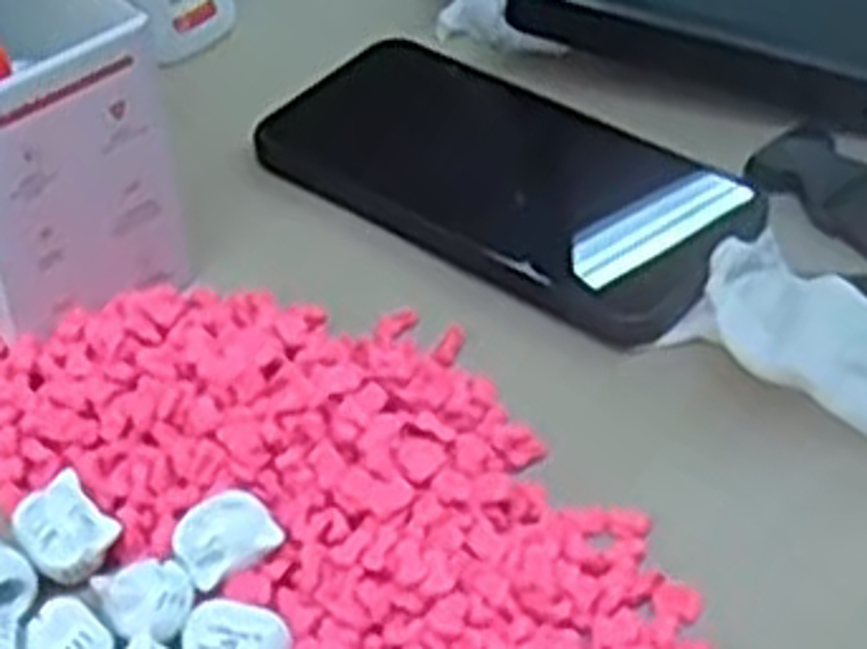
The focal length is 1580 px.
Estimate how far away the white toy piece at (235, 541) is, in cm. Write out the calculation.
Edge pixels: (180, 565), (266, 507)
Actual size ≈ 2.6 cm
Size in pixels = sqrt((266 - 180)^2 + (565 - 507)^2) = 104 px
Distance = focal length * actual size / size in pixels = 1580 * 2.6 / 104 = 39.5 cm
